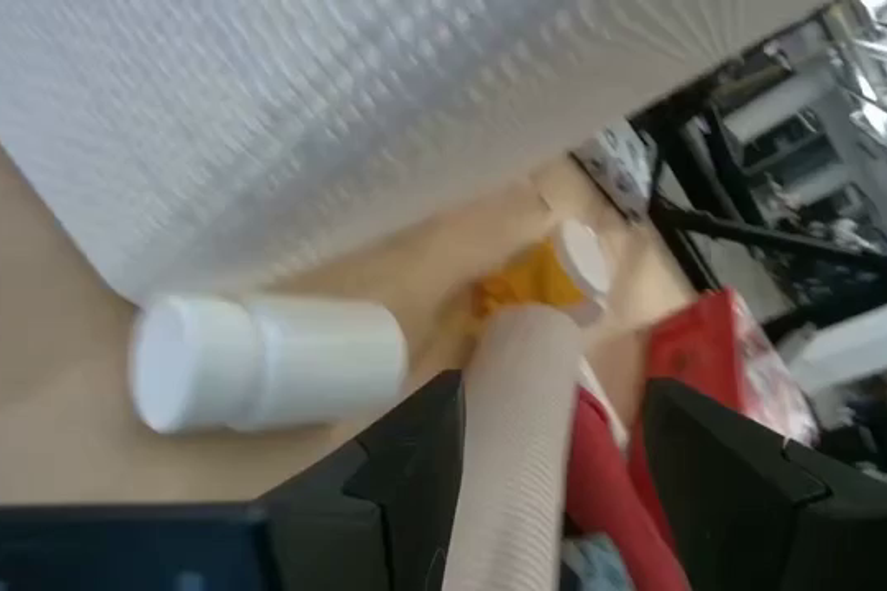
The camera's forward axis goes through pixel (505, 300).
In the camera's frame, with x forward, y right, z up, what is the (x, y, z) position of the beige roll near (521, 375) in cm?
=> [25.2, 0.8, -3.5]
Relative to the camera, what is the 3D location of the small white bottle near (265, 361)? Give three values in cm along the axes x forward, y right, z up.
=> [16.1, -7.3, -1.8]
